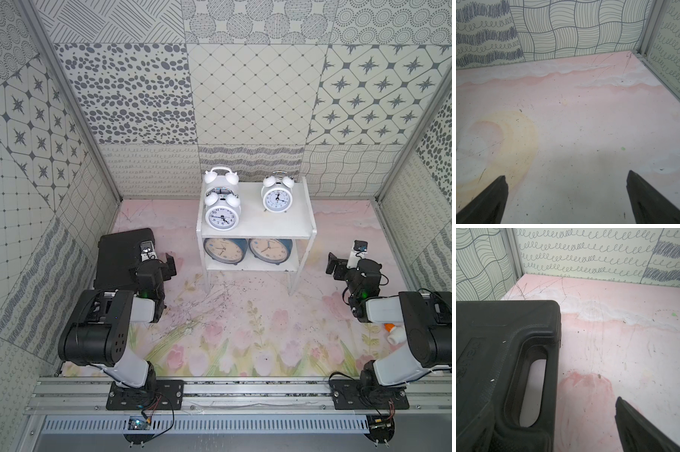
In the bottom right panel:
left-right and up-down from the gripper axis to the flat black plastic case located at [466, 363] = Left: 9.1 centimetres, then up: 0.7 centimetres
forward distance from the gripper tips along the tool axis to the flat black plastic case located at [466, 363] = 4.1 centimetres
